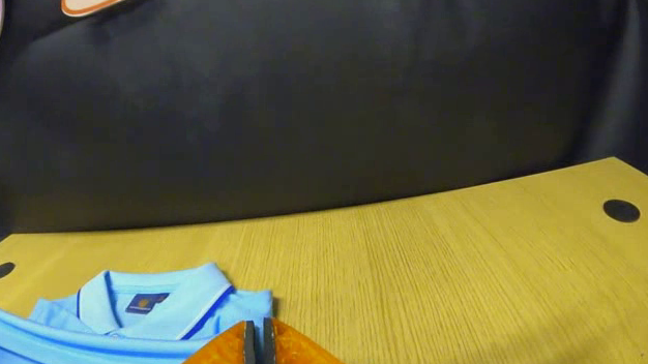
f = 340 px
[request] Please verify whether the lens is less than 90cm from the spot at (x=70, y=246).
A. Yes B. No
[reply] A.
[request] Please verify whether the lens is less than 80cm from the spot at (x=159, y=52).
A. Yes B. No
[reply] A.
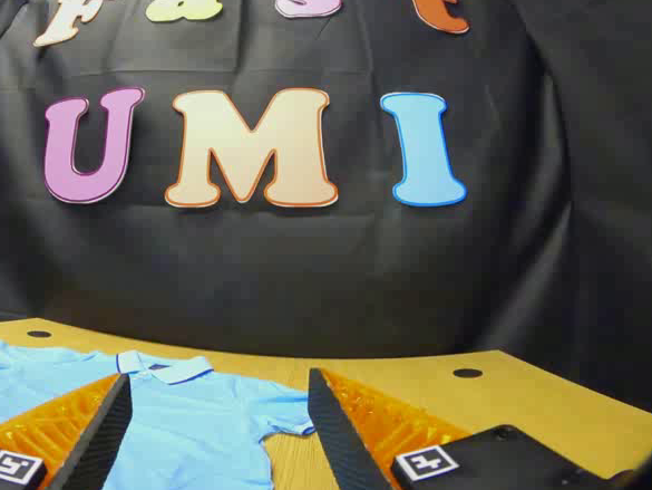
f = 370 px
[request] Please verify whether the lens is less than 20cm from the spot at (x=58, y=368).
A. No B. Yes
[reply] A.
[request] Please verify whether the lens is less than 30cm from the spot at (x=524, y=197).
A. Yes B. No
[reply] B.
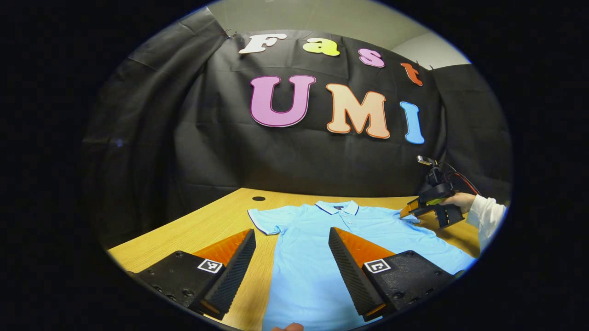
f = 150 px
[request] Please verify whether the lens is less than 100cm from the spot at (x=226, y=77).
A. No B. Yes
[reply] B.
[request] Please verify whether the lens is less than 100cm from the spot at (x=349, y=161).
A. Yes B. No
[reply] A.
